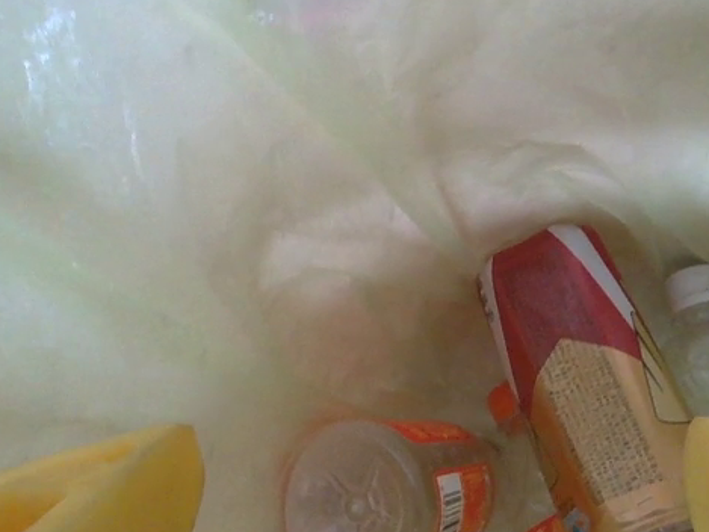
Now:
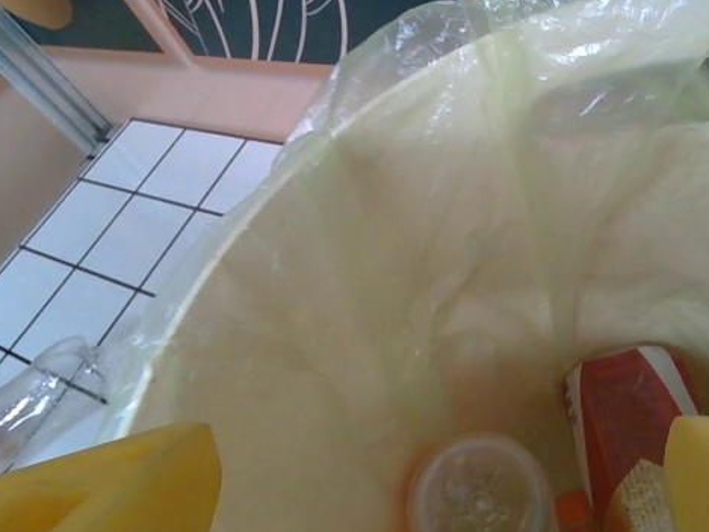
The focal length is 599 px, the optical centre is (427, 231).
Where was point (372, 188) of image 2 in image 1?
[19, 159]
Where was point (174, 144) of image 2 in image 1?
out of view
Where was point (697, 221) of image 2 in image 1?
[551, 69]
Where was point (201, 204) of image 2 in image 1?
hidden
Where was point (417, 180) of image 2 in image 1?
[97, 127]
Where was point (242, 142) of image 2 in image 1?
hidden
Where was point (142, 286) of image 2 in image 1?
hidden
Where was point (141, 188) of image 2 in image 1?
out of view
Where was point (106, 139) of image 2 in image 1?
out of view
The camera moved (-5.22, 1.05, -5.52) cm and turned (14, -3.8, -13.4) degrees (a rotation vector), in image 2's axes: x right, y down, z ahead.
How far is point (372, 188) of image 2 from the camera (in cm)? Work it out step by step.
Same point in image 1: (19, 159)
Lens distortion: small
Without the rotation = (19, 159) rotated by (-14, 3.8, 13.4) degrees = (90, 221)
Shift in x = 90 - 372 = -282 px
Pixels from centre = 90 - 427 = -337 px
Depth = (focal length * move right - pixels from centre * move ahead) / shift = (599 * (-5.22) - (-337) * (-5.52)) / (-282) = (-3126.78 - 1860.24) / (-282) = -4987.02 / (-282) = 17.7 cm
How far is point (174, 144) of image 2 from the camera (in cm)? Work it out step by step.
Same point in image 1: out of view, so can't triangulate
Estimated depth ~ 69.7 cm
